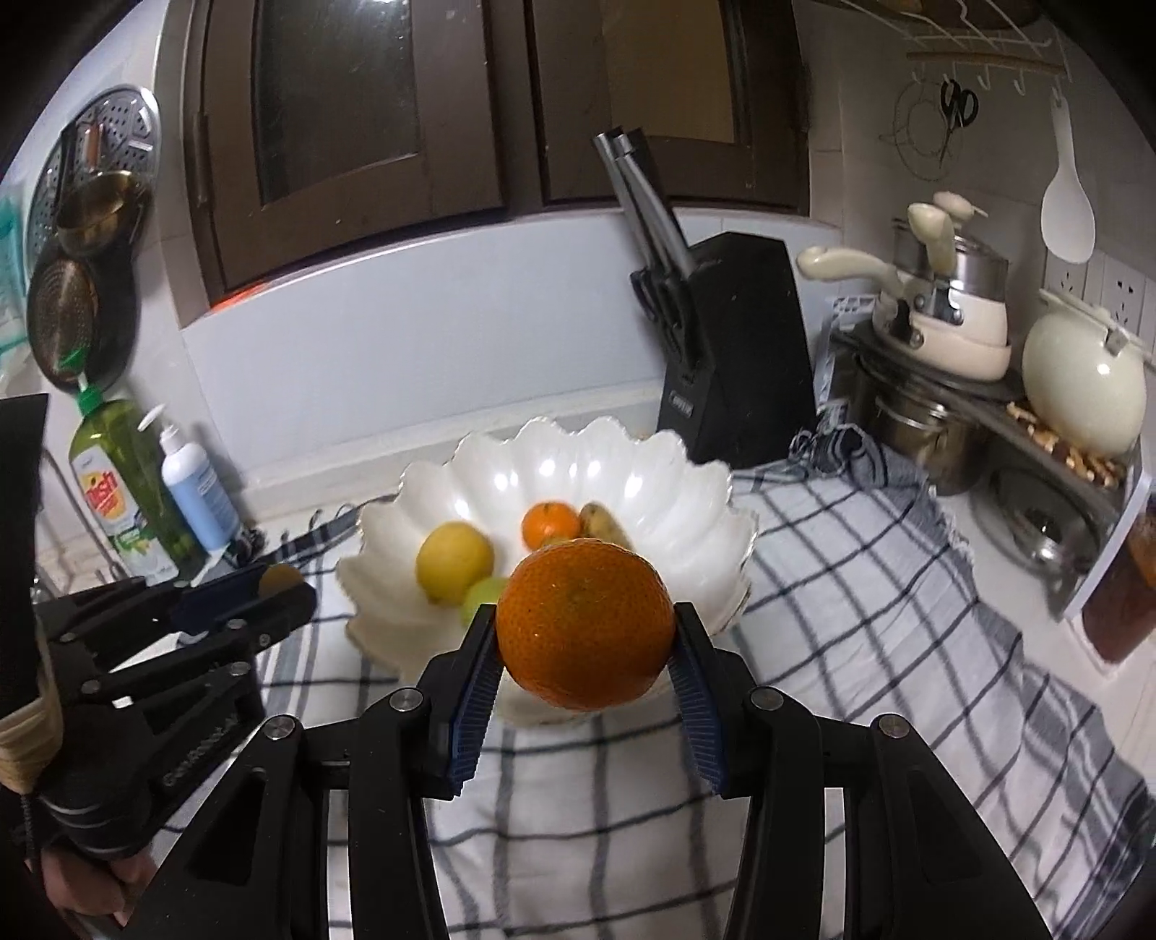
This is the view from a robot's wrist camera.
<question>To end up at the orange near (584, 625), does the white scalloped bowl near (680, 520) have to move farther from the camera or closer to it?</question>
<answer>closer</answer>
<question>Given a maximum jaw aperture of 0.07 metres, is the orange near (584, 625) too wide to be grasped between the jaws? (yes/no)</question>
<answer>no</answer>
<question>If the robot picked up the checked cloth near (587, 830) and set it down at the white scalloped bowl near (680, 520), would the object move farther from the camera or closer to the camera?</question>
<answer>farther</answer>
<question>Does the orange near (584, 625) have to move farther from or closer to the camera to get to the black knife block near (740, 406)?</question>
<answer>farther</answer>
